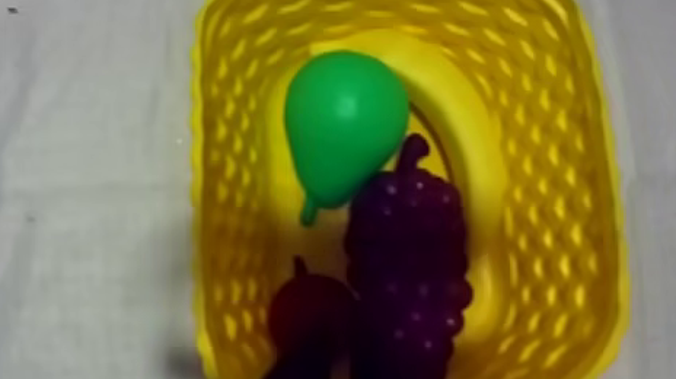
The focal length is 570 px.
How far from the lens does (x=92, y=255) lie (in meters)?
0.309

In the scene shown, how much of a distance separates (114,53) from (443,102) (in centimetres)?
20.5

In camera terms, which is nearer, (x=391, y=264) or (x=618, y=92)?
(x=391, y=264)

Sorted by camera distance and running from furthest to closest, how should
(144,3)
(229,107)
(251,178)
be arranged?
(144,3), (251,178), (229,107)

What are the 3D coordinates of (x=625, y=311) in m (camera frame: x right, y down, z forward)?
(0.121, 0.051, 0.213)

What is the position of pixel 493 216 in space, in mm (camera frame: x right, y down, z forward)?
(86, 15, 307)

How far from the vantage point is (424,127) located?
31.4 cm

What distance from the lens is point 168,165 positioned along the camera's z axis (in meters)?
0.321

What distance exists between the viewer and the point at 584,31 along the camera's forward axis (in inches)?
9.35

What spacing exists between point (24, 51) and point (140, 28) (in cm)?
8.6

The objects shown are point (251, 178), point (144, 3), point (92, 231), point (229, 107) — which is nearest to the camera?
point (229, 107)

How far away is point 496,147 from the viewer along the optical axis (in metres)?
0.306

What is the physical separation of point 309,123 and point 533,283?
0.143 m

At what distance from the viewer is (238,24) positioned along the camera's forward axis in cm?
25.1

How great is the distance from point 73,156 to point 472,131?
0.774 feet

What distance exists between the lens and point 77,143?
0.321 meters

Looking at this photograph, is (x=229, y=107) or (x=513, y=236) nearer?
(x=229, y=107)

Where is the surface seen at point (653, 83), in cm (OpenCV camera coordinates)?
(21.9, -7.5, 34.6)

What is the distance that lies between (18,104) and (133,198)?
108mm

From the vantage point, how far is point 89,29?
335mm

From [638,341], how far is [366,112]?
0.736 ft

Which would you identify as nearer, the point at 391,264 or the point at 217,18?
the point at 217,18

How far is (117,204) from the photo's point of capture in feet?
1.036
